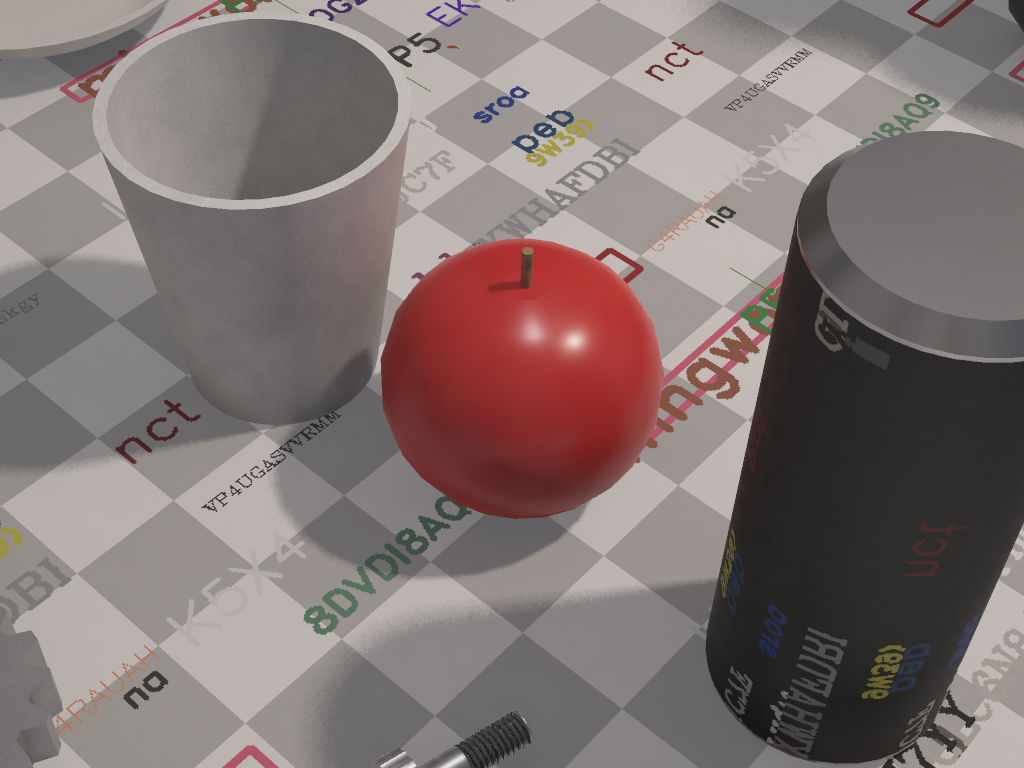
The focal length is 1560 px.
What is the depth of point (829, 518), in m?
0.274
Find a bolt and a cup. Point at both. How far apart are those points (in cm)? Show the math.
Bolt: pixel (472, 748), depth: about 32.0 cm
Cup: pixel (275, 263), depth: about 34.1 cm
Gap across the image: about 11.0 cm
Depth gap = 34.1 - 32.0 = 2.1 cm
Distance = sqrt(gap across the image^2 + depth gap^2) = sqrt(11.0^2 + 2.1^2) = 11.2 cm
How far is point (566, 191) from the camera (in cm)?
45.5
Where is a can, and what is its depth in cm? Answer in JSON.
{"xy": [878, 450], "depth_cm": 25.6}
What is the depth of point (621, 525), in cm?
37.5
